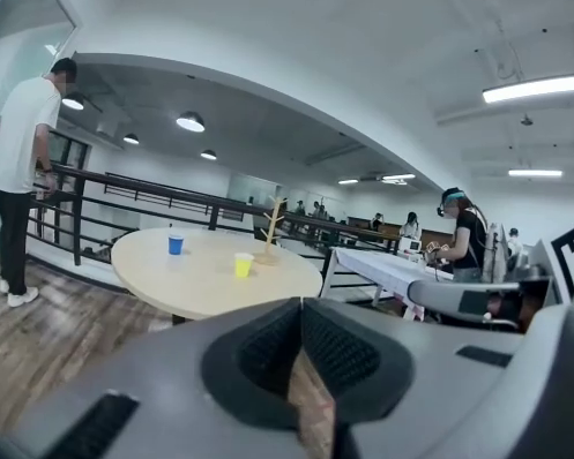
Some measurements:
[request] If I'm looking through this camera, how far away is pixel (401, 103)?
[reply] ~199.3 cm
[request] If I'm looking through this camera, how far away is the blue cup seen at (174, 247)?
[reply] ~66.0 cm
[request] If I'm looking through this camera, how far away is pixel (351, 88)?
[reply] ~164.8 cm
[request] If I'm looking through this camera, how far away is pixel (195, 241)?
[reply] ~93.4 cm
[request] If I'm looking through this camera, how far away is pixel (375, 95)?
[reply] ~179.2 cm
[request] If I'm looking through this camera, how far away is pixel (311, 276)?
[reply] ~83.5 cm
